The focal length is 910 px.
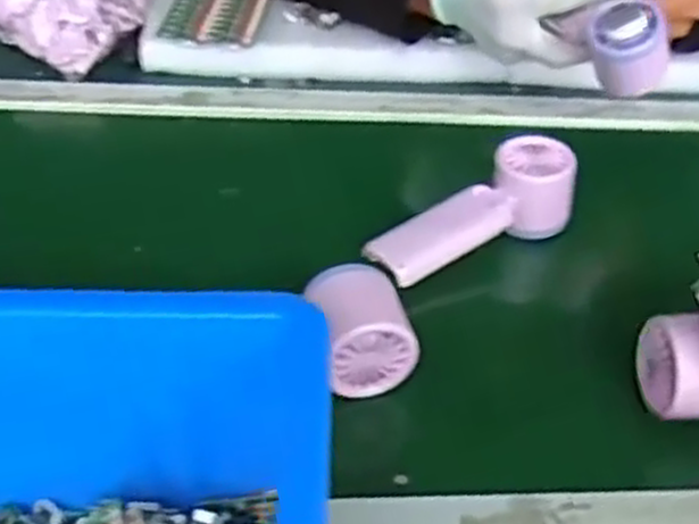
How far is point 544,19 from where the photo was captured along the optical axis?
0.71 m

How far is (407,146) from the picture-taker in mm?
869

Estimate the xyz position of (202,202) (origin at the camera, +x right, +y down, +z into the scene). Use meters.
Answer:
(-0.141, -0.057, 0.878)

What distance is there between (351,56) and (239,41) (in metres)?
0.10

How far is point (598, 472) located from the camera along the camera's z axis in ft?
2.71

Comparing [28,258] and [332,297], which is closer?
[332,297]

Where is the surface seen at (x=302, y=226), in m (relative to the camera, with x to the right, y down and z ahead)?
(-0.045, -0.034, 0.880)

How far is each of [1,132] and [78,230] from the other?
0.11 metres

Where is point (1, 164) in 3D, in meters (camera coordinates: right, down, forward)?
(-0.314, -0.089, 0.826)

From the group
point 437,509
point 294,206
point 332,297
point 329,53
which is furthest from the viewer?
point 294,206

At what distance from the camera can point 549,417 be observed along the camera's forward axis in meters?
0.85

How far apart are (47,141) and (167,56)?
150 mm

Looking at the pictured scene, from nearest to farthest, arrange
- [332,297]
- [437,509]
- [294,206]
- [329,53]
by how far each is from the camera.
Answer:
1. [437,509]
2. [332,297]
3. [329,53]
4. [294,206]

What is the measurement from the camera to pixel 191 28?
30.35 inches

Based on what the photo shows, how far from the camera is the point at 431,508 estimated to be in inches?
17.54

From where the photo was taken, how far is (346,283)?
0.51 m

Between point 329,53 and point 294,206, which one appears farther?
point 294,206

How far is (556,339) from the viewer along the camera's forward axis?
2.772ft

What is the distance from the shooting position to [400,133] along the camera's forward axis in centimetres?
86.5

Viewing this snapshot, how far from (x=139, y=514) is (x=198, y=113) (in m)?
0.45

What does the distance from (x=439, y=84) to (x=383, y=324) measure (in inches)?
15.08

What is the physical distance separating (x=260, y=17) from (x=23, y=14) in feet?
0.67
